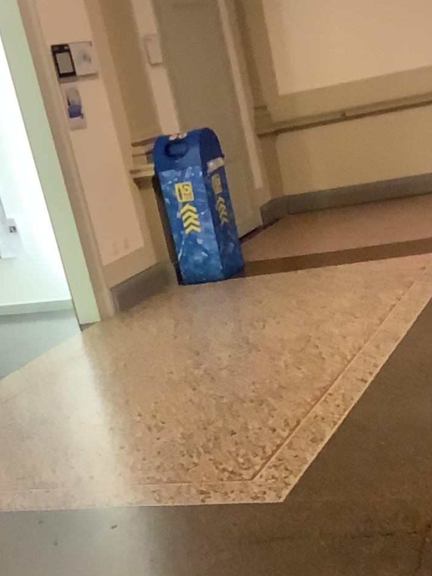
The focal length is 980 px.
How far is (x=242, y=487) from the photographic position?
3451mm

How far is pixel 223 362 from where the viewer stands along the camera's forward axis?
4.95m

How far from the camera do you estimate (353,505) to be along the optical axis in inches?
122

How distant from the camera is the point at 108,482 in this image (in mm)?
3788
